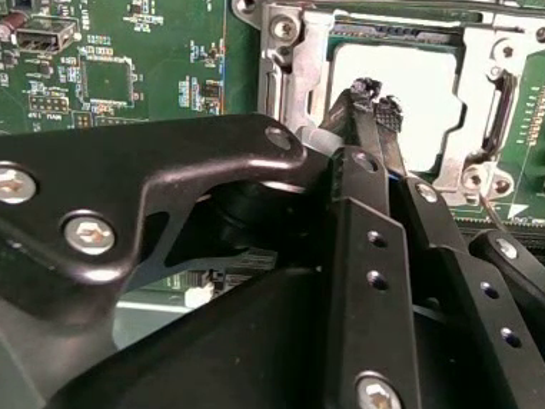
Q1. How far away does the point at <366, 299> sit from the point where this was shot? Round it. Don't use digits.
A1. eight centimetres

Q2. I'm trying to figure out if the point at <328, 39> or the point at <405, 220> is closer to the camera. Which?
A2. the point at <405, 220>

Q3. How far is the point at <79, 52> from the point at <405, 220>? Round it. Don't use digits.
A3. twelve centimetres

